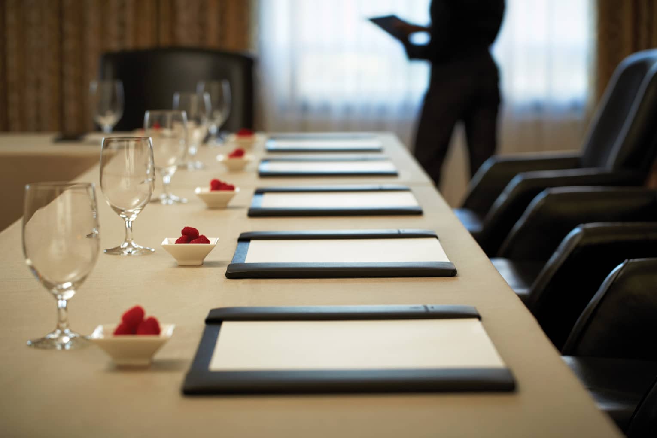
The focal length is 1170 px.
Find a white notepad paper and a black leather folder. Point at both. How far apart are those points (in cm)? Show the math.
White notepad paper: at (353, 347), depth ≈ 127.5 cm
Black leather folder: at (335, 375), depth ≈ 119.4 cm
Difference across the image ≈ 2.9 cm
Depth difference = 127.5 − 119.4 = 8.1 cm
Total distance = √(difference across the image² + depth difference²) = √(2.9² + 8.1²) = 8.6 cm
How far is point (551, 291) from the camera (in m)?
2.246
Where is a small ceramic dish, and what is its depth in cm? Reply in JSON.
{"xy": [131, 345], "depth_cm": 122.4}
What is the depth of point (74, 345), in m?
1.302
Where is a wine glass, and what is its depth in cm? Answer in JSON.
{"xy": [60, 248], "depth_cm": 124.1}
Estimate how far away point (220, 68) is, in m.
4.265
